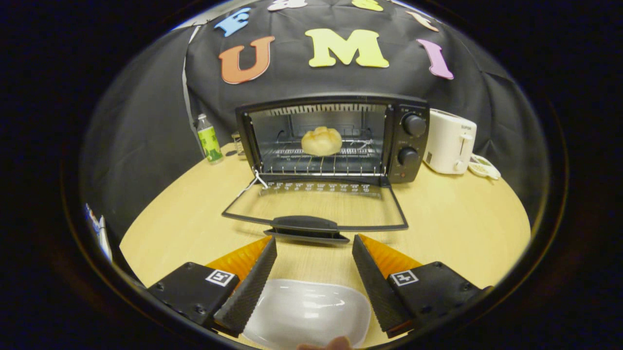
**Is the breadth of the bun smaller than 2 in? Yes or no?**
No

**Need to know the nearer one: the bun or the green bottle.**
The bun

